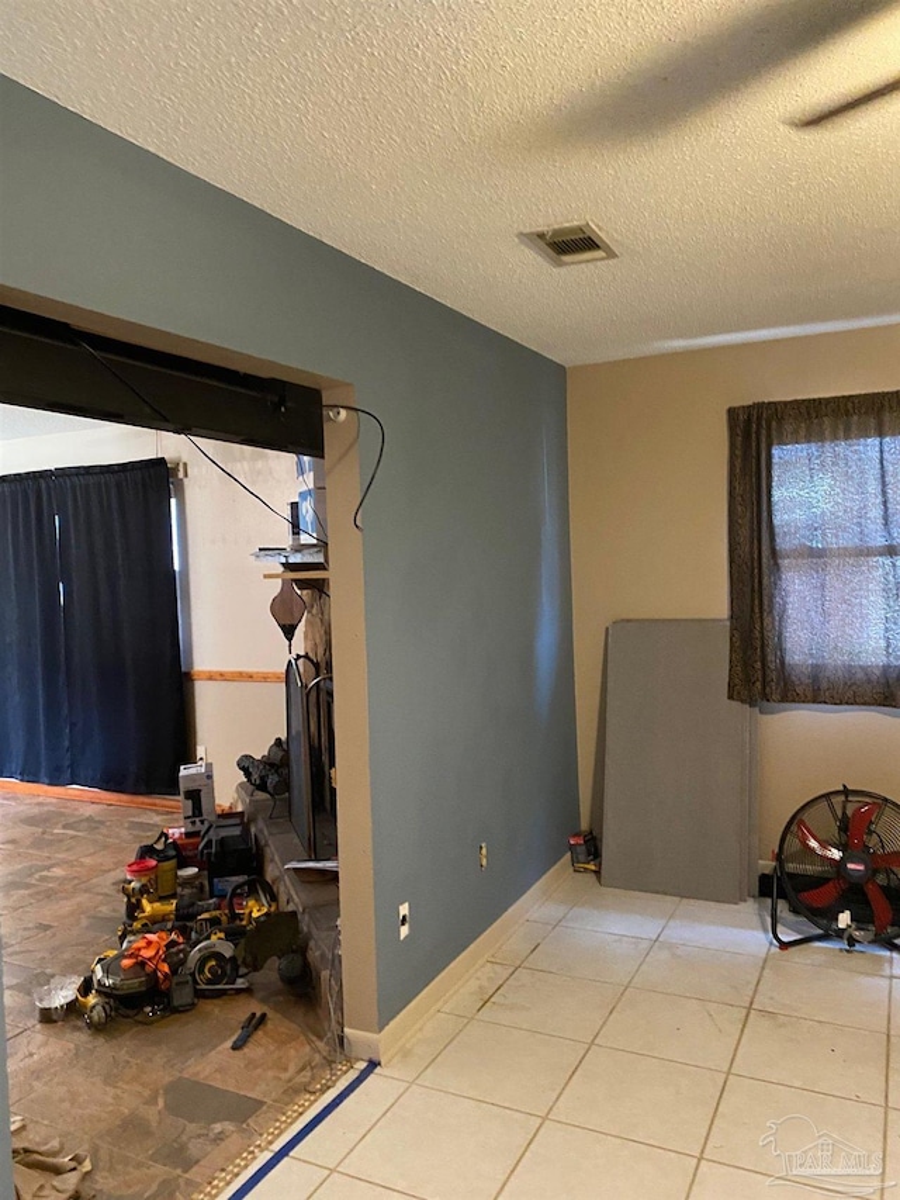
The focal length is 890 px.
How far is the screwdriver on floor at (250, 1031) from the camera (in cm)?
295.9
